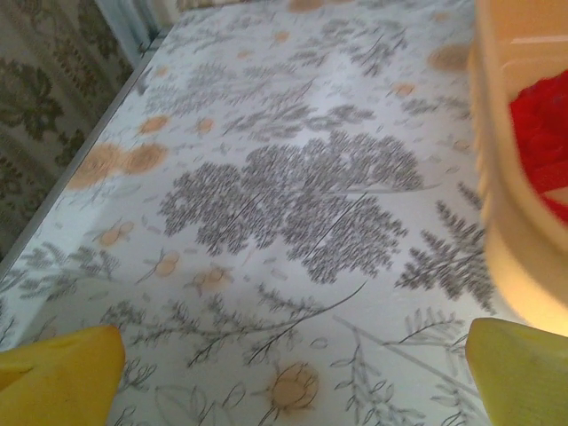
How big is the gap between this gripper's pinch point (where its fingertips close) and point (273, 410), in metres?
0.060

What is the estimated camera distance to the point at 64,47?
340 mm

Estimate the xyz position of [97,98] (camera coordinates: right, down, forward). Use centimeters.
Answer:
(-21.0, -12.7, 37.9)

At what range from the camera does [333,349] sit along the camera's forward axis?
146 millimetres

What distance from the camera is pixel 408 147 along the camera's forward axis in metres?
0.208

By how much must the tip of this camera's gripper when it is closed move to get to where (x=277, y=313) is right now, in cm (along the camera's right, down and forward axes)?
(-0.6, 1.2, 6.6)

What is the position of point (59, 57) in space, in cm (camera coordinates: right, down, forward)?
(-22.3, -15.3, 33.4)

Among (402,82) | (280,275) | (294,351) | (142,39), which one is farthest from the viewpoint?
(142,39)

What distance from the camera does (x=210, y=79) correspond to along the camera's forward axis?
0.298 meters

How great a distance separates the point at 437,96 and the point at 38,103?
338 mm

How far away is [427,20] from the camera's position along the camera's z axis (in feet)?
0.970

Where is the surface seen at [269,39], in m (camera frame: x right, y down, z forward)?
(-0.017, -0.164, 0.325)

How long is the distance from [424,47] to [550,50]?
82mm

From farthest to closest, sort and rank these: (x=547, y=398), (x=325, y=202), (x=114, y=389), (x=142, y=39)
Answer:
1. (x=142, y=39)
2. (x=325, y=202)
3. (x=114, y=389)
4. (x=547, y=398)

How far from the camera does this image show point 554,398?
64 mm

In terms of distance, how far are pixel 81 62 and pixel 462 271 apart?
40.4 cm

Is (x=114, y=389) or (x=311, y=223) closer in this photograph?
(x=114, y=389)

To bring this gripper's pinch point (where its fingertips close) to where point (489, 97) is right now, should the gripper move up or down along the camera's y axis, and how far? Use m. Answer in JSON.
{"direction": "up", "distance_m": 0.078}

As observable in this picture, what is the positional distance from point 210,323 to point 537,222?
0.440 feet

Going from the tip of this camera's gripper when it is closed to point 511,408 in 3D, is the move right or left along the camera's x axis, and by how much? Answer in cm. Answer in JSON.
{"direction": "right", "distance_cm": 4.8}

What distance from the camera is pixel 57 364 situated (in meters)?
0.071

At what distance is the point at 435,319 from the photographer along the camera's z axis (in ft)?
0.477

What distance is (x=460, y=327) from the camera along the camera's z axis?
0.465 ft

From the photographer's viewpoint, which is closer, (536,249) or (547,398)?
(547,398)

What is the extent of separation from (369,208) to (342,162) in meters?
0.038

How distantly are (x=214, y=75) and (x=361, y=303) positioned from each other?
0.238 m
